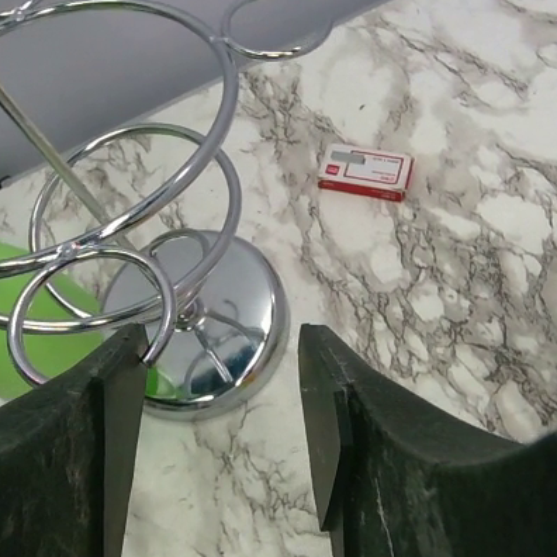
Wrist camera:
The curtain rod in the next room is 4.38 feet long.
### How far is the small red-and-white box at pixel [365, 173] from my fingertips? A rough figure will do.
0.32 meters

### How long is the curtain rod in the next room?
4.38 feet

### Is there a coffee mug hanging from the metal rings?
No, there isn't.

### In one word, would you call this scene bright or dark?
Bright

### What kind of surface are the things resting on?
They are on a white surface with a grey-brown marble pattern.

